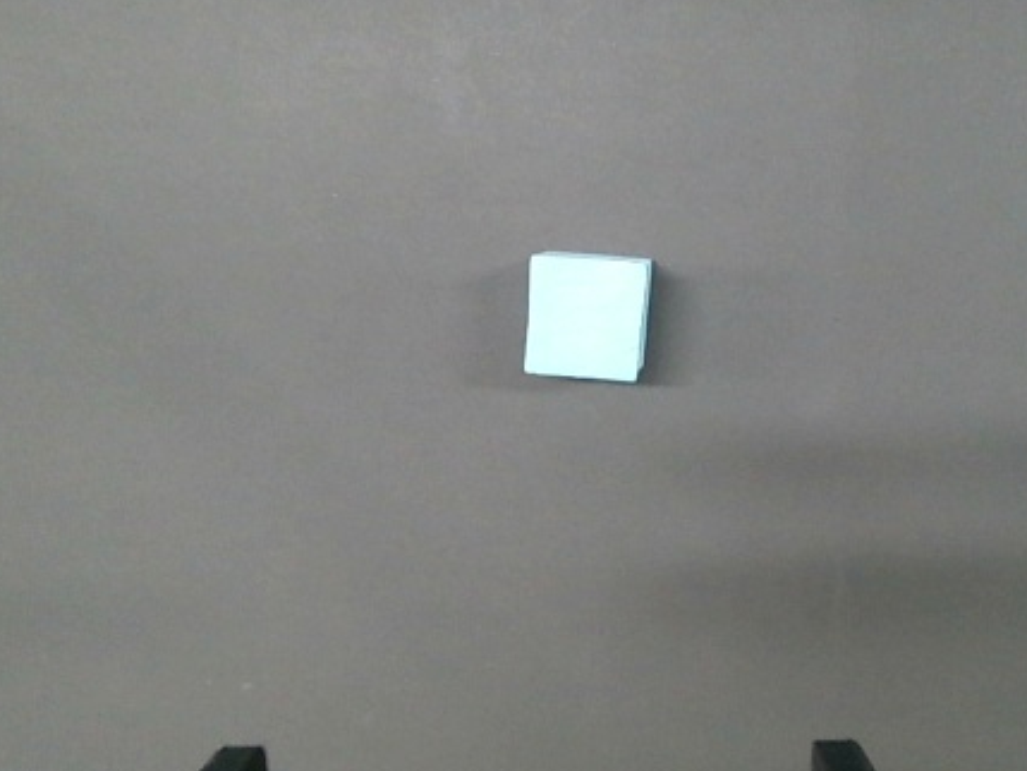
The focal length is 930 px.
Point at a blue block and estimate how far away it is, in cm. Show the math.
Pixel: (590, 314)
Endpoints: (524, 313), (651, 322)
Size in the image = sqrt((651 - 524)**2 + (322 - 313)**2) = 127 px
Physical size ~ 6.3 cm
Depth = focal length * physical size / size in the image = 930 * 6.3 / 127 = 46.1 cm
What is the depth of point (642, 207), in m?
0.510
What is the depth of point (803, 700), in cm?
57.4
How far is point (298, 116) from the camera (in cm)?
51.3
